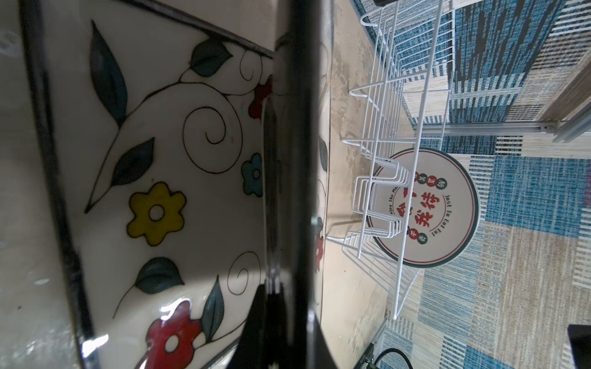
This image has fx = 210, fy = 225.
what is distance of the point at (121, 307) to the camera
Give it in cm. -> 10.6
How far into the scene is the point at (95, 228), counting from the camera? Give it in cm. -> 9.5
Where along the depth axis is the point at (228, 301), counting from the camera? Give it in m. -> 0.156
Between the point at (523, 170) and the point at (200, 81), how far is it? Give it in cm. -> 98.3
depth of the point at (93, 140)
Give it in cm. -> 9.2
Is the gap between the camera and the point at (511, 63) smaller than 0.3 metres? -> no
